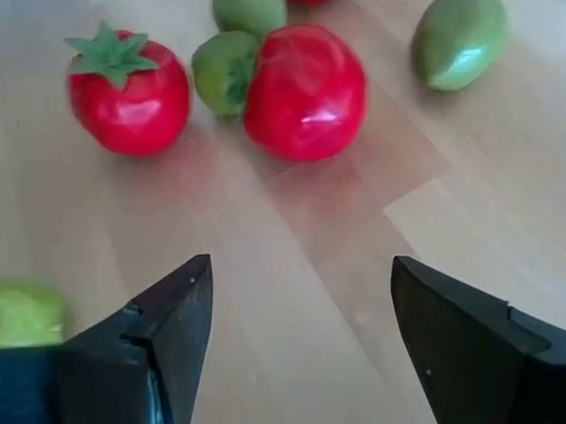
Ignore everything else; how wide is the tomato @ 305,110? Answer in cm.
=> 5.7 centimetres
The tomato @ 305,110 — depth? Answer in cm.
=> 18.0 centimetres
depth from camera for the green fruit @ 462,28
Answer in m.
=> 0.204 metres
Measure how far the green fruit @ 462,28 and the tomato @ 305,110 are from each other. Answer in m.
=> 0.102 metres
